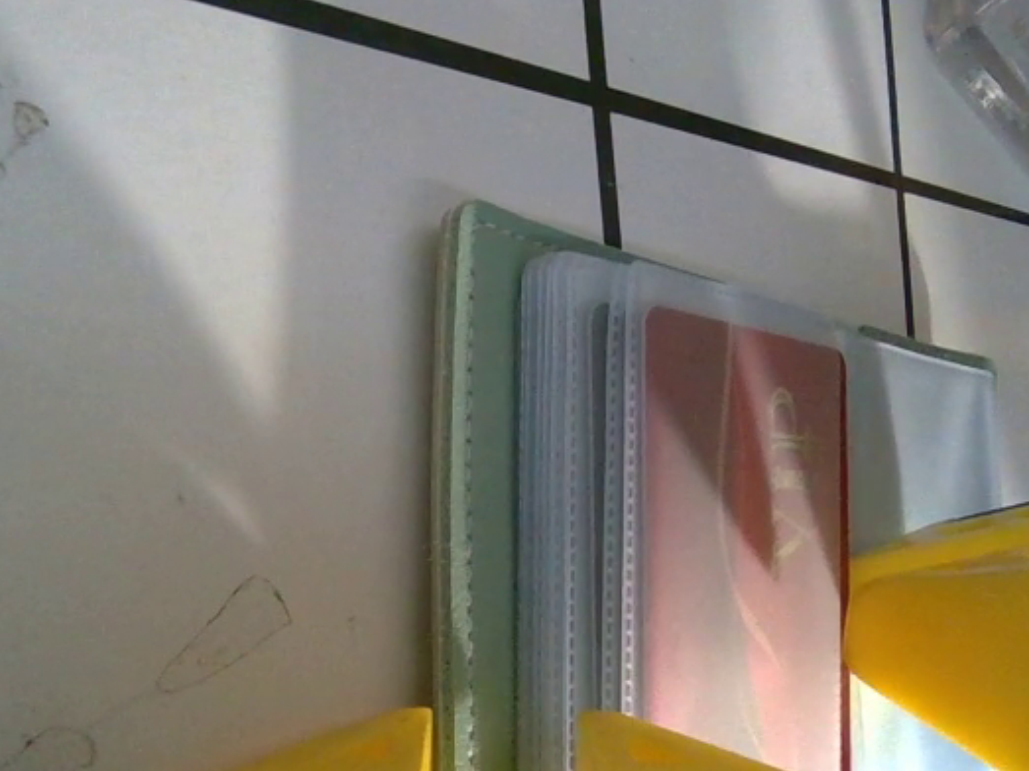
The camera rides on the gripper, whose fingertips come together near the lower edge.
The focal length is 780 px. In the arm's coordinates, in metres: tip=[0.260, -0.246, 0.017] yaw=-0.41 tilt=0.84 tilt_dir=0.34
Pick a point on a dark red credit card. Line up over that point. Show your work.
Dark red credit card: pixel (740, 522)
Spot straight below the gripper: (495, 744)
Offset right in the picture ≈ 0.037 m
Offset up in the picture ≈ 0.027 m
Picture right, in the arm's axes = (cos(yaw), sin(yaw)) = (cos(-0.41), sin(-0.41)) = (0.917, -0.399)
Picture up, in the arm's axes = (-sin(yaw), cos(yaw)) = (0.399, 0.917)
Move = offset right × picture right + offset up × picture up = 0.037 × (0.917, -0.399) + 0.027 × (0.399, 0.917) = (0.045, 0.010) m
Goal = tip + move = (0.260, -0.246) + (0.045, 0.010) = (0.305, -0.236) m
Length of the move = √(0.045² + 0.010²) = 0.046 m
Lined up to begin with (within 0.02 m)? 0.046 ≥ 0.02, so no
